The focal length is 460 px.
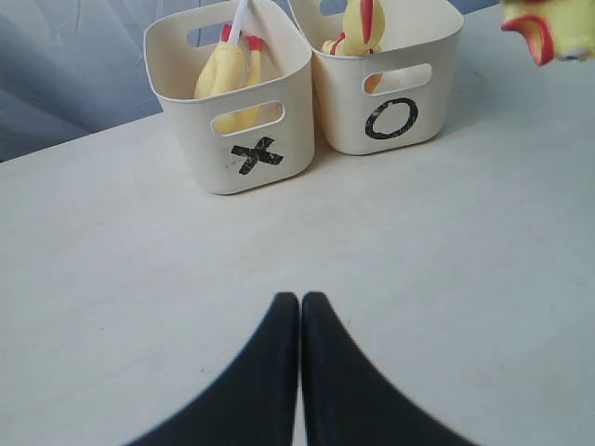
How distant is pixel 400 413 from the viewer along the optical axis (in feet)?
0.22

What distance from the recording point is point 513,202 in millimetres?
503

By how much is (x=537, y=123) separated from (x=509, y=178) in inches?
4.79

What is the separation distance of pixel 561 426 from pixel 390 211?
25.0 cm

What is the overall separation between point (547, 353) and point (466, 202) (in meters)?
0.18

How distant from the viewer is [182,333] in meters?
0.43

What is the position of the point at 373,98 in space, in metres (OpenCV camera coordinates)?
(0.087, -0.118, 0.517)

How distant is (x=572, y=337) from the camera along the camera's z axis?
15.19 inches

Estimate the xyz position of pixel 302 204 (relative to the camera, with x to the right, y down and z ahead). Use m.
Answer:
(0.007, 0.003, 0.539)

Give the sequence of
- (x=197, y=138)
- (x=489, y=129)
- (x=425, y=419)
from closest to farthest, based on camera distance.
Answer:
(x=425, y=419) < (x=197, y=138) < (x=489, y=129)

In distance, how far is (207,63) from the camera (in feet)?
2.00

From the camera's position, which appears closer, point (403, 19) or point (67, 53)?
point (403, 19)

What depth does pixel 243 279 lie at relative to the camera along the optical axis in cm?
47.0

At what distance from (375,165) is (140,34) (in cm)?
48.2

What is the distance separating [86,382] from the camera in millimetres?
410

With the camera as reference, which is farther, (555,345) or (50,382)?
(50,382)

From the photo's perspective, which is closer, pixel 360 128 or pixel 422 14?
pixel 360 128

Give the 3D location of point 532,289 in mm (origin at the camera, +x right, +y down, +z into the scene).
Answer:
(216, 80, 423)

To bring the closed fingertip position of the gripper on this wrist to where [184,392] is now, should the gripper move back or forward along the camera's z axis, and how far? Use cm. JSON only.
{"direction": "forward", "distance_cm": 27.3}

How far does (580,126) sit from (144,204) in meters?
0.55

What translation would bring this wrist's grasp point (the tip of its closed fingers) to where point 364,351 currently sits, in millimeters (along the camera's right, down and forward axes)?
(58, 98, 279)

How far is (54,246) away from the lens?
1.760 feet

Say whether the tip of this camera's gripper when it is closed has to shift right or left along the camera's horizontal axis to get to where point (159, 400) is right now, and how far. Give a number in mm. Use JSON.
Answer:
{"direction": "left", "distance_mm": 117}

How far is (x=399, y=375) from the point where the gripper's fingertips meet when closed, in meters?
0.30

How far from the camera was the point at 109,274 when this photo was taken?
0.50 metres

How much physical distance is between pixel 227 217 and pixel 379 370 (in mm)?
247

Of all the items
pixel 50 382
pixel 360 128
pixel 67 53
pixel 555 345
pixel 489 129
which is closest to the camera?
pixel 555 345
